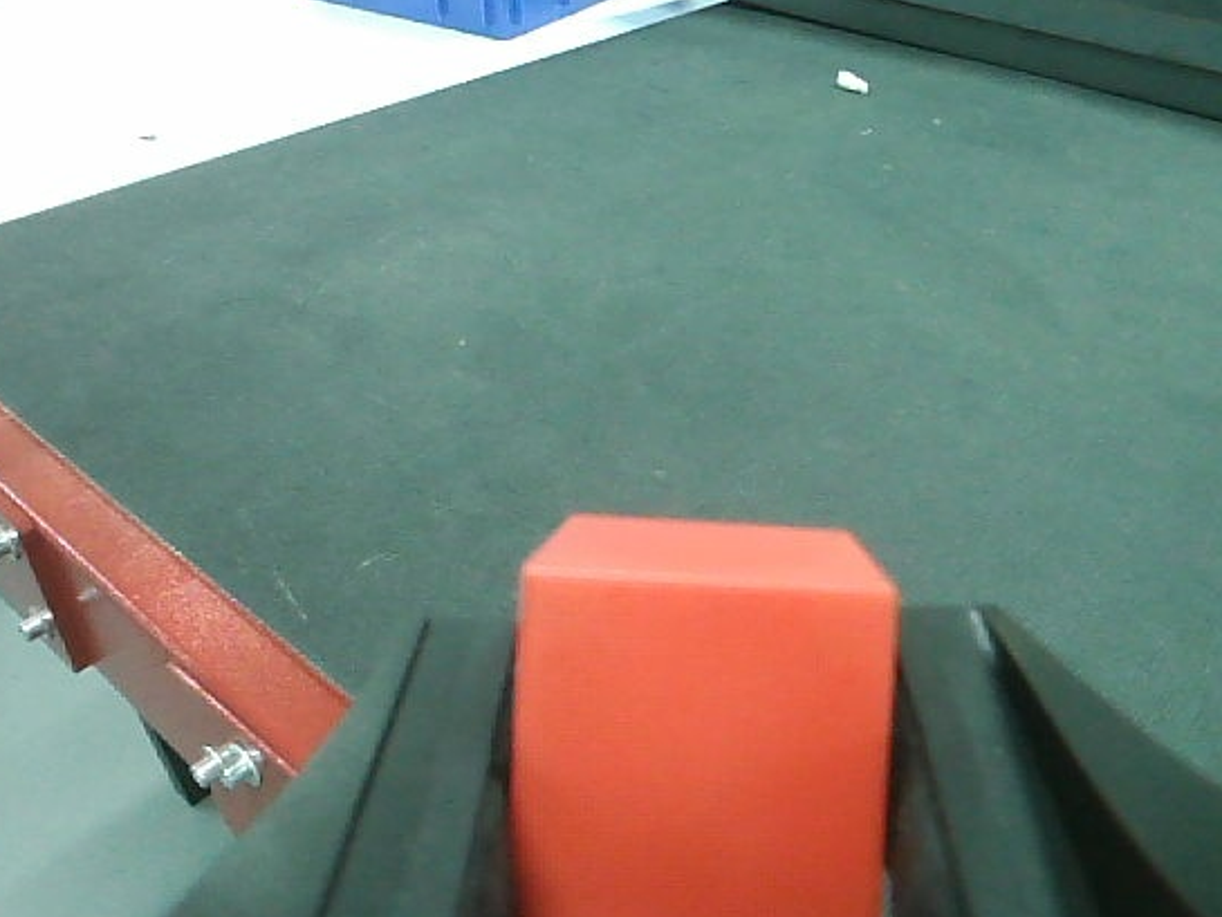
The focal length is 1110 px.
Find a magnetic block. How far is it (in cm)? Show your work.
Pixel: (709, 662)
Edge pixels: (513, 724), (889, 745)
Size in the image = √((889 − 513)² + (745 − 724)²) = 377 px
True size ≈ 3.3 cm
Distance from the camera = focal length × true size ÷ size in the image = 1110 × 3.3 ÷ 377 = 9.7 cm
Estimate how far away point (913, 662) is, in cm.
10.1
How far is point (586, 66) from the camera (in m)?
1.048
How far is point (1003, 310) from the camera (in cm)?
68.1
